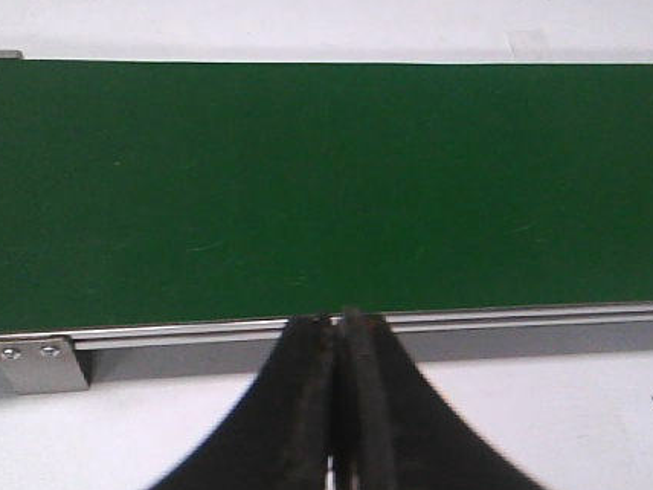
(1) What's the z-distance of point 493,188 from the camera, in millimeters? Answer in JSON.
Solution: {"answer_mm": 379}
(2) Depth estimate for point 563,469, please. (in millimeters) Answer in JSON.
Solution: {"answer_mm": 389}
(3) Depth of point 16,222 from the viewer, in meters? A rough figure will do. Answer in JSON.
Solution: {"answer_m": 0.34}
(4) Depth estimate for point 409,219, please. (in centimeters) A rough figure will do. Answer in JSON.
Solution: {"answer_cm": 37}
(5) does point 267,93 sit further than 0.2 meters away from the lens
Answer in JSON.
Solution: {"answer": true}
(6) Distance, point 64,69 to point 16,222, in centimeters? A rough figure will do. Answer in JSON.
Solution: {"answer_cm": 9}
